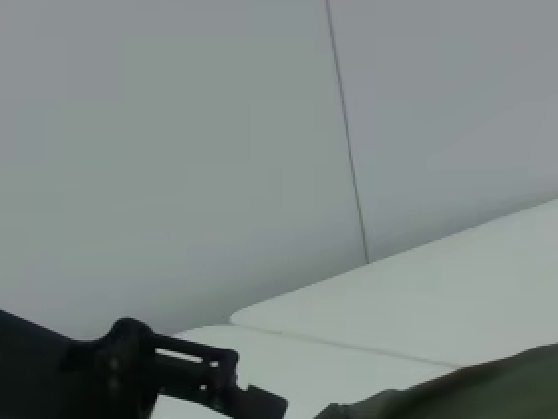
How far would I have to move to get from the spot at 38,0 to the spot at 257,138 in a straight line in centimetres? Leave out the unit. -> 22.1
Let me know the depth of the spot at 171,199. Use centimetres. Leave out the unit. -> 97.7
the depth at the spot at 271,290 in centimetres? Leave out the unit. -> 103.7
Out of the spot at 257,138 and the spot at 318,354, which is closer in? -> spot at 318,354
depth of the spot at 38,0
Use centimetres. Leave out the unit. -> 90.1
From where this photo was taken, how far away is the spot at 10,138 in centimetres? Leave out the unit. -> 89.8
Estimate the camera's range to the spot at 181,102. Use centimetres. Leave out the unit. -> 97.5
